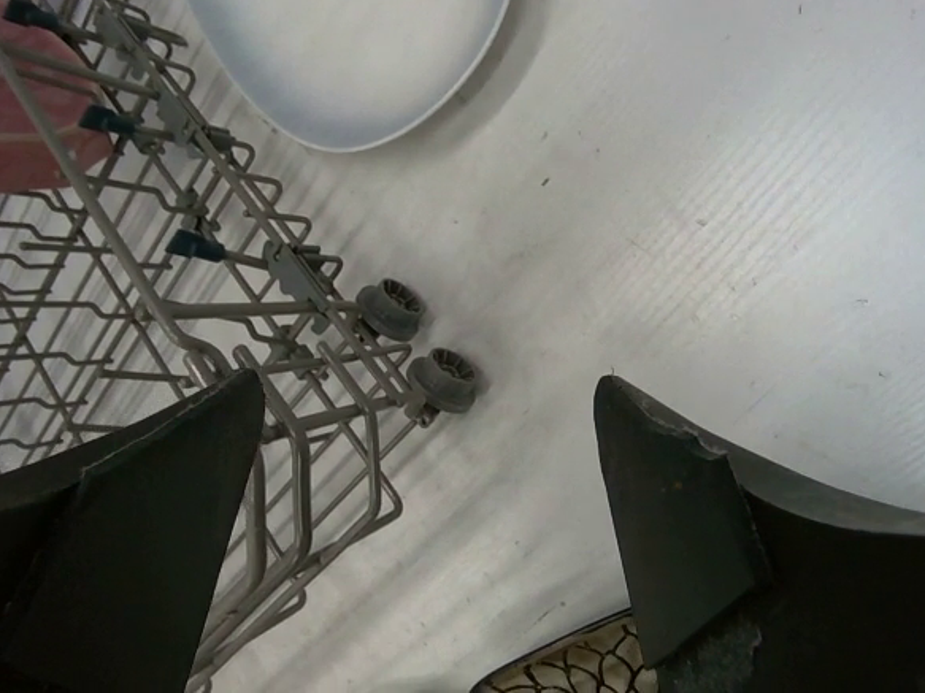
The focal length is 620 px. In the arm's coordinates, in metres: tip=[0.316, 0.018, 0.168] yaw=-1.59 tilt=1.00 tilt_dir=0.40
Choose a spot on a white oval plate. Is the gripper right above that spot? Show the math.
White oval plate: at (345, 27)
Going straight down, the gripper lands at: (618, 357)
Offset right in the image ≈ -0.149 m
Offset up in the image ≈ 0.176 m
Image right, in the arm's axes = (cos(yaw), sin(yaw)) = (cos(-1.59), sin(-1.59)) = (-0.019, -1.000)
Image up, in the arm's axes = (-sin(yaw), cos(yaw)) = (1.000, -0.019)
Move = offset right * image right + offset up * image up = -0.149 * (-0.019, -1.000) + 0.176 * (1.000, -0.019) = (0.179, 0.146) m
New position = tip + move = (0.316, 0.018) + (0.179, 0.146) = (0.495, 0.164) m
Length of the move = sqrt(0.179^2 + 0.146^2) = 0.231 m
Lined up (within 0.02 m)? 0.231 >= 0.02, so no
